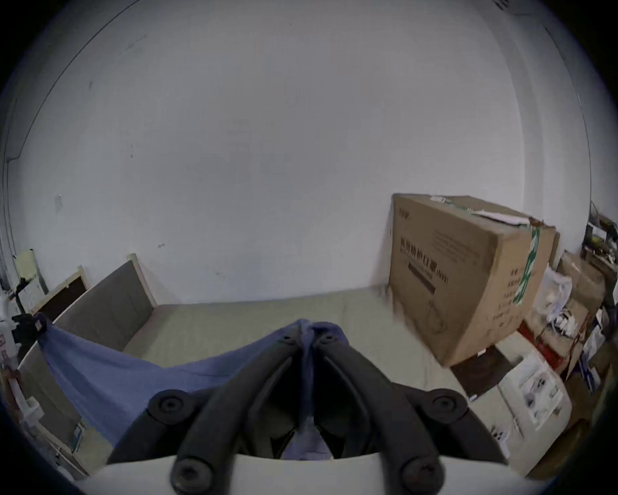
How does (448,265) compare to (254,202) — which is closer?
(448,265)

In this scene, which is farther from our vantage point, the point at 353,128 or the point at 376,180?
the point at 376,180

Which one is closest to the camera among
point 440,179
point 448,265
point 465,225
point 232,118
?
point 465,225

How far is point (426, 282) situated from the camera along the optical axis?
25.68 inches

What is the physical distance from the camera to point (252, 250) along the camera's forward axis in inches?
36.12

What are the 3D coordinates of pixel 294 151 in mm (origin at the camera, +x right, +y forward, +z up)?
(-61, 761, 413)

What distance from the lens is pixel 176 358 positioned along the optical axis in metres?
0.61

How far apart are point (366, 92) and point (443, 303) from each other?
3.017ft

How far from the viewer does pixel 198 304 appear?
99.0 centimetres

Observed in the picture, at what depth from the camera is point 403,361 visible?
557 millimetres

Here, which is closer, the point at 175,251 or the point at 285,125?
the point at 285,125

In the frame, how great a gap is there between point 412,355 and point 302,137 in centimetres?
98.2

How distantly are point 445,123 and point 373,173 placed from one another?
52.9 cm

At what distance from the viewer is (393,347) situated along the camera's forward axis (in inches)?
24.64

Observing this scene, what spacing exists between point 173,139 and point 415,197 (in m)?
1.18

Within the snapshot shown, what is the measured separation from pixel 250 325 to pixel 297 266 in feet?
1.23

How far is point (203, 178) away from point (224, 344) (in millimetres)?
759

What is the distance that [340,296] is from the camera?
3.210 feet

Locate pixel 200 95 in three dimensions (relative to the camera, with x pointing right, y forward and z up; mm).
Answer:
(-503, 610, 709)

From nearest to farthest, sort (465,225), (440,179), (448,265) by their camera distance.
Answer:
(465,225) → (448,265) → (440,179)

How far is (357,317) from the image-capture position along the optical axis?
0.82 meters

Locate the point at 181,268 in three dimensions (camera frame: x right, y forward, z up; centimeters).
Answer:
(-72.5, 92.5, -11.9)

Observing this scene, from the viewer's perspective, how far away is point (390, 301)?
88.2 cm
